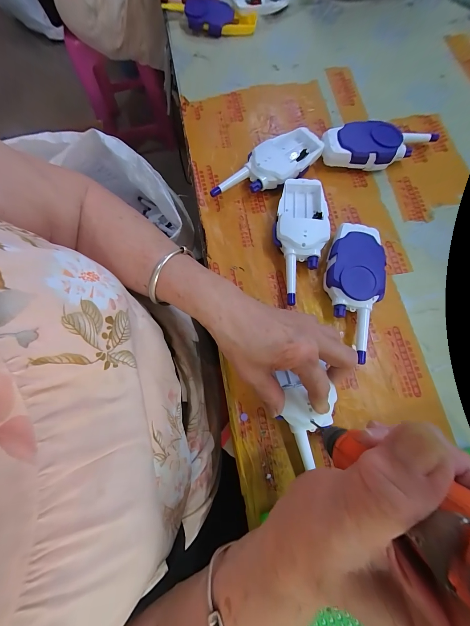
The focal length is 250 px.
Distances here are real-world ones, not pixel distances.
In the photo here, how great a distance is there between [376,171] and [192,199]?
28.2cm

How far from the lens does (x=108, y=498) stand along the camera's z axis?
137mm

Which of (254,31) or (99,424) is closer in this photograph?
(99,424)

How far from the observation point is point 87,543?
4.84 inches

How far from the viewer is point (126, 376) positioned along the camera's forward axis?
180 millimetres

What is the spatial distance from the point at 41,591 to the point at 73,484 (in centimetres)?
3.8

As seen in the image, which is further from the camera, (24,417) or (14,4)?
(14,4)

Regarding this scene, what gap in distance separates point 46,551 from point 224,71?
0.674 metres

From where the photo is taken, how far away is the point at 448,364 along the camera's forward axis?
0.289m

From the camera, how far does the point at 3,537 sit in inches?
4.22

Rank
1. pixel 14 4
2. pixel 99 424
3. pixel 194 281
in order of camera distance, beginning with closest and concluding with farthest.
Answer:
pixel 99 424, pixel 194 281, pixel 14 4

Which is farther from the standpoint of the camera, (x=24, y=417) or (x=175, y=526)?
(x=175, y=526)

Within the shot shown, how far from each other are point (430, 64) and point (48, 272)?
683mm

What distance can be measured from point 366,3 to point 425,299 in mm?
582

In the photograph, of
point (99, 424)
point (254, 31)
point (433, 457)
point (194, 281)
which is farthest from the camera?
point (254, 31)

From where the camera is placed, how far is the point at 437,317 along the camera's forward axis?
30.9cm

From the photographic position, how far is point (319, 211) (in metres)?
0.312

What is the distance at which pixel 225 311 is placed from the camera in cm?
21.2

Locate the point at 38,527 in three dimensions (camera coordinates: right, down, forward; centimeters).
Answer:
(-8.9, 9.7, 11.5)

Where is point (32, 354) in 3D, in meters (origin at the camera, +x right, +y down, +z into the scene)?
(-0.108, 0.022, 0.135)

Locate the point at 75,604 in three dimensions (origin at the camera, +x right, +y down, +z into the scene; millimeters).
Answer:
(-72, 132, 114)

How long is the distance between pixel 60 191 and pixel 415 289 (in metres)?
0.404

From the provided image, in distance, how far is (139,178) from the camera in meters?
0.431
